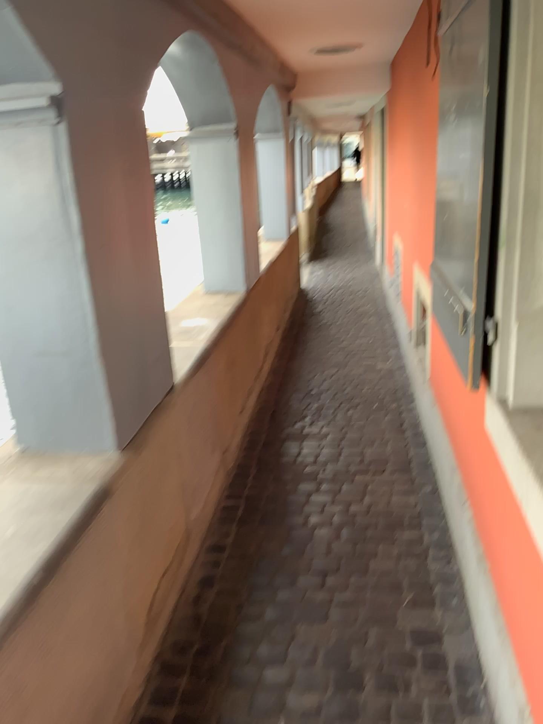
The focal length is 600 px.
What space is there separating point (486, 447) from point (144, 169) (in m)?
1.37

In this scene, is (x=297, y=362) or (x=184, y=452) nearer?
(x=184, y=452)

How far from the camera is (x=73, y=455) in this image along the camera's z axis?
174 centimetres

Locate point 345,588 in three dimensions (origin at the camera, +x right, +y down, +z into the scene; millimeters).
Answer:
(265, 829, 2137)

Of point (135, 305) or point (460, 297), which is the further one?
point (460, 297)

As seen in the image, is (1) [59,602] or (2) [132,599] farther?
(2) [132,599]

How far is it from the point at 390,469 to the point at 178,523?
3.96ft

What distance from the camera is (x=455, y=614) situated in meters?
1.97

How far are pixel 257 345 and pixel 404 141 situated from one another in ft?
6.07

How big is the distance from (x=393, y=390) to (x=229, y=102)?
1.98m

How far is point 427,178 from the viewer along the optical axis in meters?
4.04

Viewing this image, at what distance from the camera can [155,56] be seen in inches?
79.3

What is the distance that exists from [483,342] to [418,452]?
1425 millimetres

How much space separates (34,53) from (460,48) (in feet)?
3.86

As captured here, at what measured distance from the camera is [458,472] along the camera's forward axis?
2.29 metres

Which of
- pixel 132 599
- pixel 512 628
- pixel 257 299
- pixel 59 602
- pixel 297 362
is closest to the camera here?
pixel 59 602

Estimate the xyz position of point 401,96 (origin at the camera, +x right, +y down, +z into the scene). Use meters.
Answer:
(0.90, -1.77, 4.15)

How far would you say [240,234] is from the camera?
3602mm

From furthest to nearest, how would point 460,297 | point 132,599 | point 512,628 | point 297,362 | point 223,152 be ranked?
point 297,362 → point 223,152 → point 460,297 → point 132,599 → point 512,628

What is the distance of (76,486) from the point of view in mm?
1540

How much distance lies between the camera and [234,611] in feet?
6.76

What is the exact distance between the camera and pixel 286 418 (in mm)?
3551

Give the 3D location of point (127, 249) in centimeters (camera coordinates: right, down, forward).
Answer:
(-43, -32, 182)
